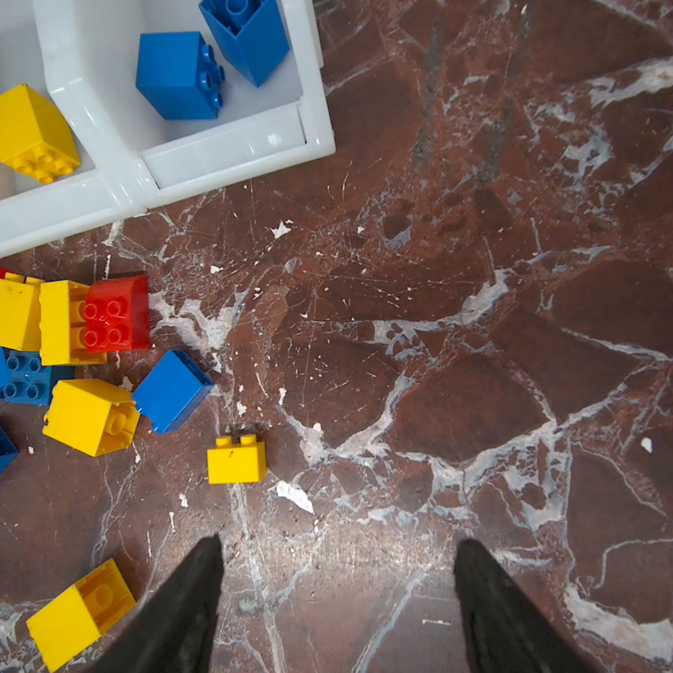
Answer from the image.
Reading the objects left to right like words in a sentence, does the yellow cube seen at (68, 625) come before or after the blue cube seen at (176, 384)?
Options: after | before
Answer: before
Should the camera swing right or left to carry the yellow cube seen at (68, 625) away from the centre of the view?
Options: left | right
Answer: right
From the camera's view, which side of the gripper is the blue cube seen at (176, 384) on, right or left?
Options: right | left
Answer: left
If you swept your eyes down from the top edge of the picture, which of the yellow cube seen at (68, 625) or the tiny yellow brick seen at (236, 461) would you come to first?
Options: the yellow cube | the tiny yellow brick
Answer: the tiny yellow brick
